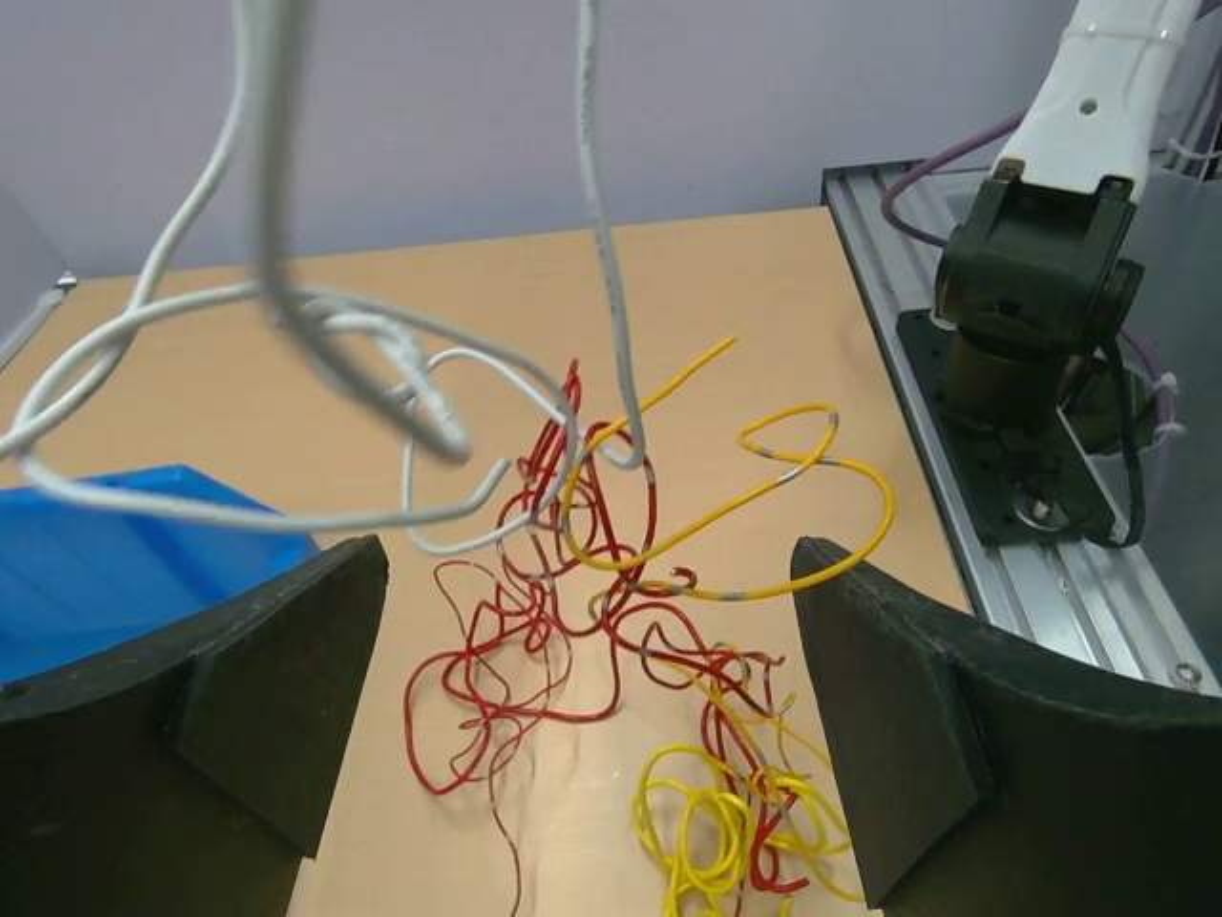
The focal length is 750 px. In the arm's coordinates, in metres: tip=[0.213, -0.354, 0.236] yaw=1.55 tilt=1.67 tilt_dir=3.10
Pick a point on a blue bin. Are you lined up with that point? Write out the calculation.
Blue bin: at (90, 577)
Where the gripper would land if it went straight down: (676, 875)
Error right in the picture ≈ -0.293 m
Error up in the picture ≈ 0.141 m
Picture right, in the arm's axes = (cos(yaw), sin(yaw)) = (cos(1.55), sin(1.55)) = (0.021, 1.000)
Picture up, in the arm's axes = (-sin(yaw), cos(yaw)) = (-1.000, 0.021)
Move = error right · picture right + error up · picture up = -0.293 · (0.021, 1.000) + 0.141 · (-1.000, 0.021) = (-0.147, -0.290) m
Target = tip + move = (0.213, -0.354) + (-0.147, -0.290) = (0.066, -0.644) m
Distance to move = √((-0.147)² + (-0.290)²) = 0.325 m
Lined up (within 0.02 m)? 0.325 ≥ 0.02, so no
